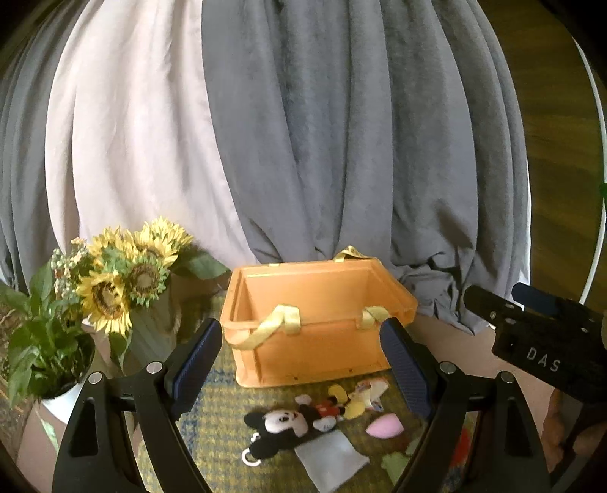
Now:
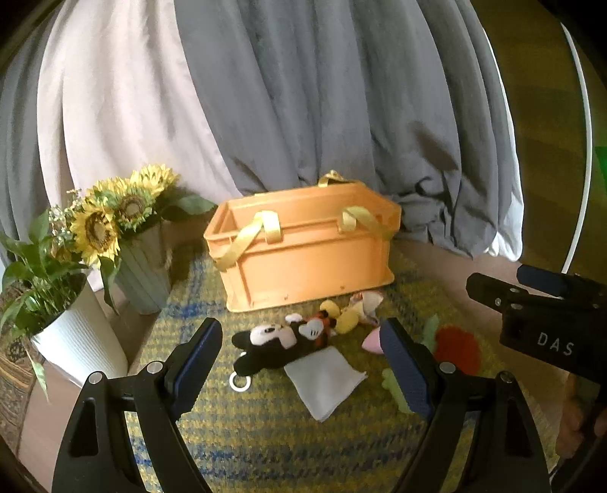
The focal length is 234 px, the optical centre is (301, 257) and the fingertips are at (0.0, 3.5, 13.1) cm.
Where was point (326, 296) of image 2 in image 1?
[335, 379]
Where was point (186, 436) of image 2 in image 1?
out of view
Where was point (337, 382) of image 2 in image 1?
[342, 463]
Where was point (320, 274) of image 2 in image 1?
[331, 359]
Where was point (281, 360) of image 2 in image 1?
[293, 443]
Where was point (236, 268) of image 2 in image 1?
[250, 350]
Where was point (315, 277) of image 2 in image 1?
[325, 361]
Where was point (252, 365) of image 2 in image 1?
[267, 450]
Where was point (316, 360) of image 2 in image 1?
[324, 442]
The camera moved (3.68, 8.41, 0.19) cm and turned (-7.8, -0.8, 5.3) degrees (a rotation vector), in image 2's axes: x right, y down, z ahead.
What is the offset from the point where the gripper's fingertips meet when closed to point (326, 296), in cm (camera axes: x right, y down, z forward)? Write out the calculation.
In image 1: (335, 379)
Lens distortion: too large to triangulate
Depth: about 37.3 cm
Right of the camera: about 4.2 cm
Down from the camera: about 6.3 cm
From the fingertips = (right, down, depth) - fingertips = (4.2, 6.3, 37.3) - (0.0, 3.5, 13.1) = (4.2, 2.8, 24.2) cm
Between the fingers? no
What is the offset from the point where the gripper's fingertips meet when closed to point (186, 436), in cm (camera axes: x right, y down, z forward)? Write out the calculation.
In image 1: out of view, so can't triangulate
Depth: about 18.5 cm
Right of the camera: about -13.2 cm
Down from the camera: about 20.5 cm
From the fingertips = (right, down, depth) - fingertips = (-13.2, 20.5, 18.5) - (0.0, 3.5, 13.1) = (-13.2, 17.0, 5.4) cm
Between the fingers? no
